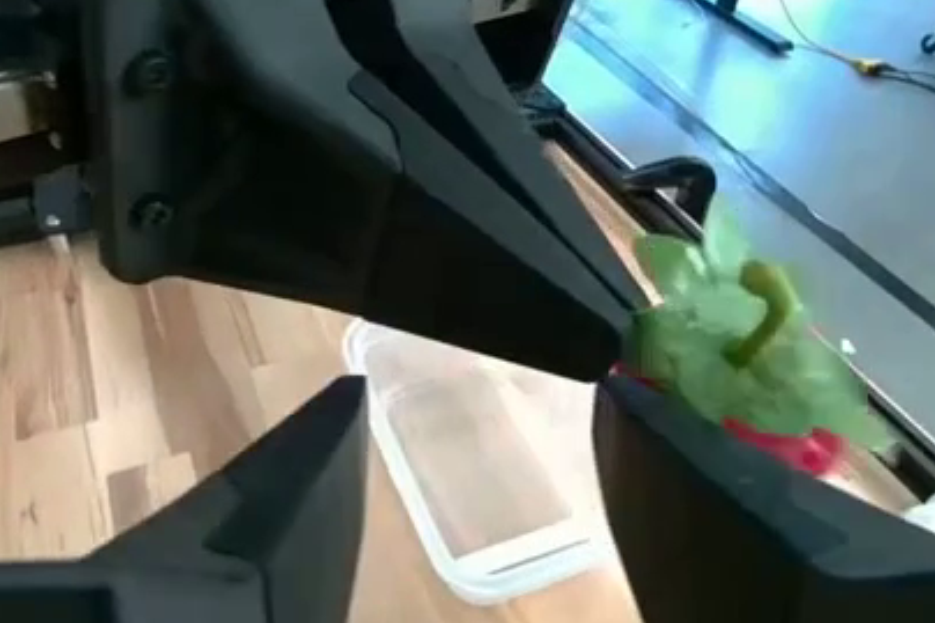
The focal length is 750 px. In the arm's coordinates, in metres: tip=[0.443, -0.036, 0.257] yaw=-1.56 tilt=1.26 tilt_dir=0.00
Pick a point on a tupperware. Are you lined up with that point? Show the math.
Tupperware: pixel (464, 471)
Going straight down, the gripper lands at: (496, 405)
Gap right in the picture ≈ 0.020 m (measured parallel to the ground, though from here the point appears left of the landing spot)
Gap up in the picture ≈ 0.183 m (measured parallel to the ground, though from here the point appears below the landing spot)
Picture right, in the arm's axes = (cos(yaw), sin(yaw)) = (cos(-1.56), sin(-1.56)) = (0.011, -1.000)
Picture up, in the arm's axes = (-sin(yaw), cos(yaw)) = (1.000, 0.011)
Move = gap right · picture right + gap up · picture up = 0.020 · (0.011, -1.000) + 0.183 · (1.000, 0.011) = (0.183, -0.018) m
New position = tip + move = (0.443, -0.036) + (0.183, -0.018) = (0.626, -0.054) m
Length of the move = √(0.183² + (-0.018)²) = 0.184 m
Lined up (within 0.02 m)? 0.184 ≥ 0.02, so no
